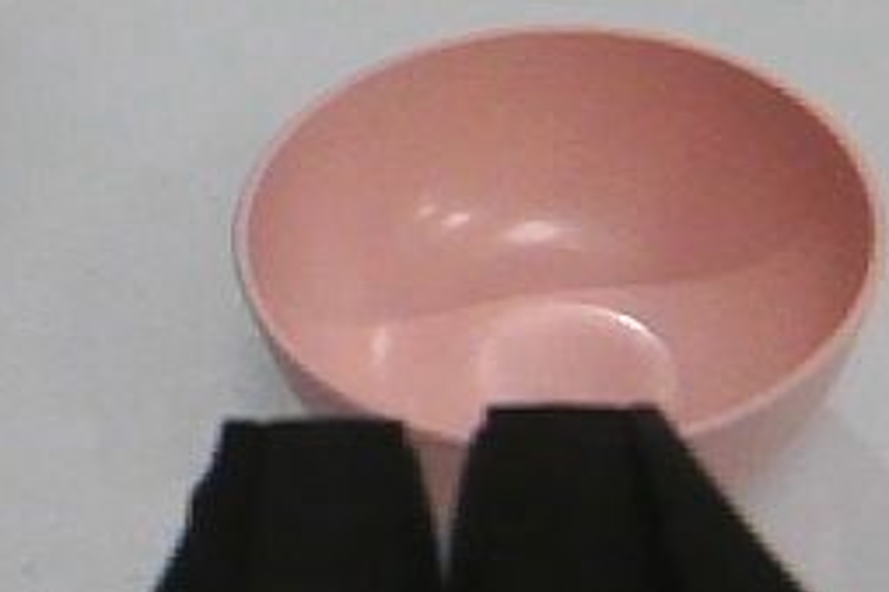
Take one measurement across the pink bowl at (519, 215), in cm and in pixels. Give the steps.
Actual span: about 13.0 cm
Opposite edges: (235, 237), (879, 262)
Apparent span = sqrt((879 - 235)^2 + (262 - 237)^2) = 644 px
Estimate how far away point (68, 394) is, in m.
0.41
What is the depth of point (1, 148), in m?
0.48
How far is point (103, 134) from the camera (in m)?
0.49
